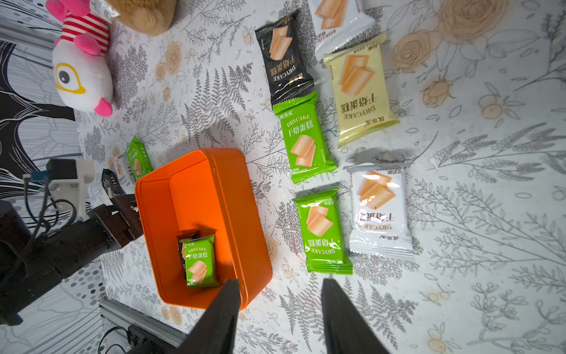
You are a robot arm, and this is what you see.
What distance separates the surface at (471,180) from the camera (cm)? 15.6cm
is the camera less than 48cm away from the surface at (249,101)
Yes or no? Yes
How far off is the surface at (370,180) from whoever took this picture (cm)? 17.7cm
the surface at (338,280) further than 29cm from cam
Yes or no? No
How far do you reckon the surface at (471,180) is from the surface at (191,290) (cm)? 36.9cm
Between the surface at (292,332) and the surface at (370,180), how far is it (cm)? 21.5cm
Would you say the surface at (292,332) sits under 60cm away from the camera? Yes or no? Yes
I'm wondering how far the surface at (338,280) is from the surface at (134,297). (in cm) 53.6cm
